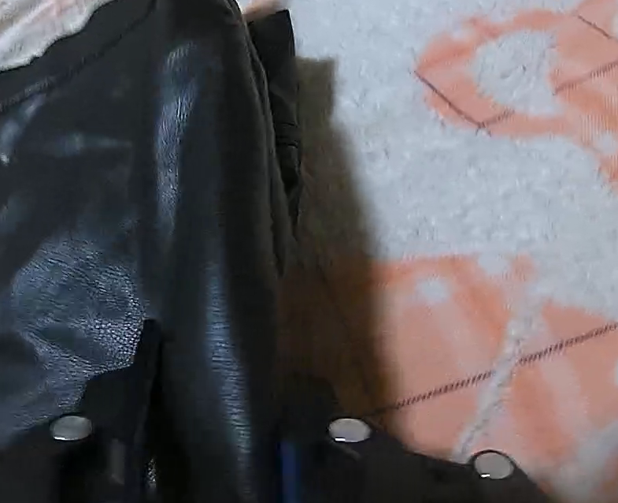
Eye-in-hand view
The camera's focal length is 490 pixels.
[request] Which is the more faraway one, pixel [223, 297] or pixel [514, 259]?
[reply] Farther: pixel [514, 259]
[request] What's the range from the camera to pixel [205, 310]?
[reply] Roughly 0.103 metres from the viewpoint.
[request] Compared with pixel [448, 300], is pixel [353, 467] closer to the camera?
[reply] Yep
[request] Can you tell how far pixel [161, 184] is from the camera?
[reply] Depth: 0.124 metres.
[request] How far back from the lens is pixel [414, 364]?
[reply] Roughly 0.129 metres.
